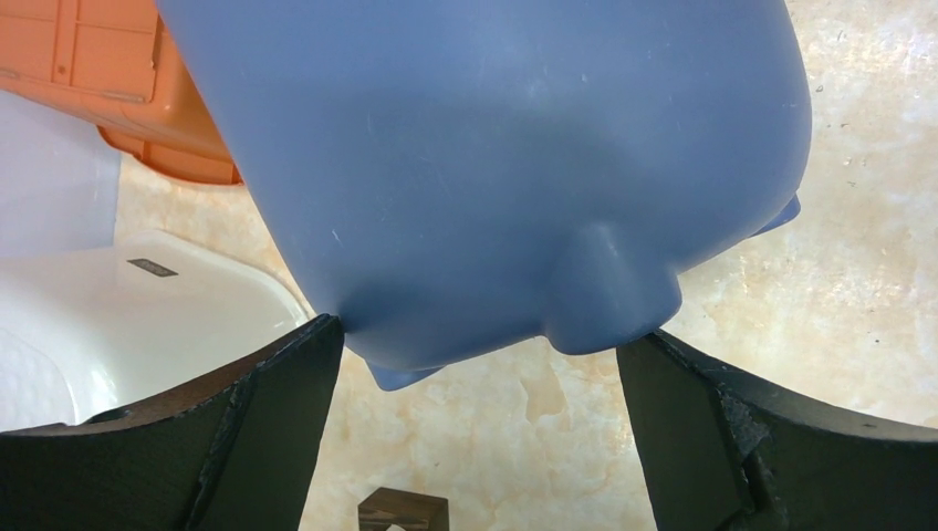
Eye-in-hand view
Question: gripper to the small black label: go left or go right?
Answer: left

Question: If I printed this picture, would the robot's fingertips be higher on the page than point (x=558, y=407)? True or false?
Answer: true

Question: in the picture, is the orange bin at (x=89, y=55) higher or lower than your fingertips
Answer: higher

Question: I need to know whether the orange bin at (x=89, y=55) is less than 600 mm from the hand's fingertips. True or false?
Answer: true

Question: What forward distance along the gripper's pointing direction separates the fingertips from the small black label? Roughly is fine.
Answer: about 171 mm

